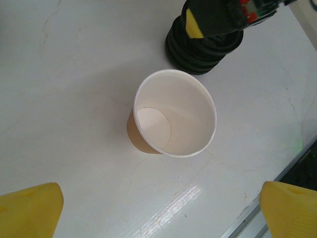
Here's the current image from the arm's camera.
(1) Straight-line distance, the empty brown paper cup at <172, 114> to the spot at <165, 180>? Round it.
Solution: 0.09 m
(2) In this picture, how far from the camera is the empty brown paper cup at <172, 114>? Round it.
Solution: 0.27 m
(3) What's the difference between how far the spot at <239, 181> is and how far the spot at <49, 231> is from the camera? Round it.
Solution: 0.22 m
(4) How far is the spot at <92, 75> located from the spot at <184, 7>? Round it.
Solution: 0.14 m
(5) Determine whether the spot at <92, 75> or the spot at <237, 107> is closer to the camera.
Solution: the spot at <92, 75>
